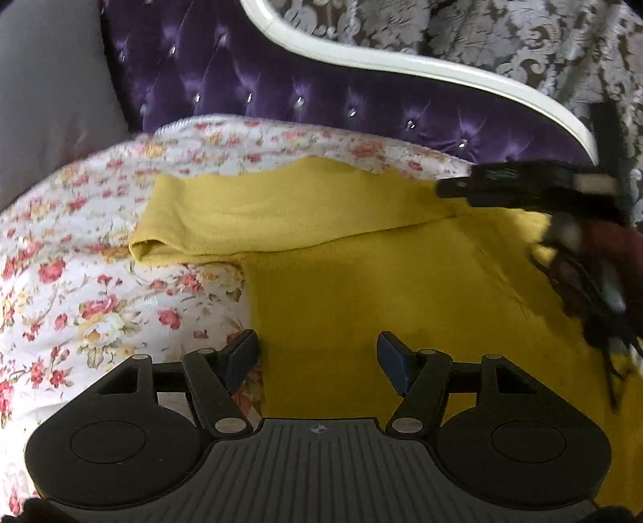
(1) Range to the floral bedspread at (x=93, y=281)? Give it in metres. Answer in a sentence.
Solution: Its depth is about 0.160m.
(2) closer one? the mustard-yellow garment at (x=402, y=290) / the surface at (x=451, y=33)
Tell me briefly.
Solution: The mustard-yellow garment at (x=402, y=290), it seems.
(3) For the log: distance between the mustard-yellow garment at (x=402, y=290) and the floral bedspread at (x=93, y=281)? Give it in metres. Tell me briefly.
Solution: About 0.208m apart.
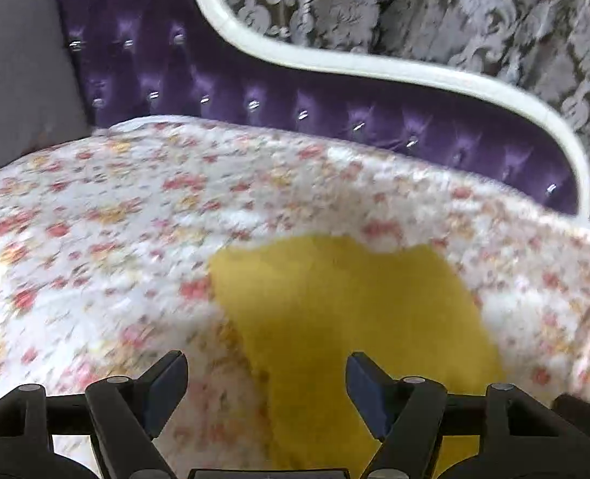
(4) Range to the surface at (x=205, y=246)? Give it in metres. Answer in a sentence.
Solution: Its depth is about 0.374m.
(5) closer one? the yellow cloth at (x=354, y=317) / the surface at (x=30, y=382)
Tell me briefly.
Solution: The surface at (x=30, y=382), it seems.
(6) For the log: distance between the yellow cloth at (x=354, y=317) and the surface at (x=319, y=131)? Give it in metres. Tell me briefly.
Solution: About 0.450m apart.
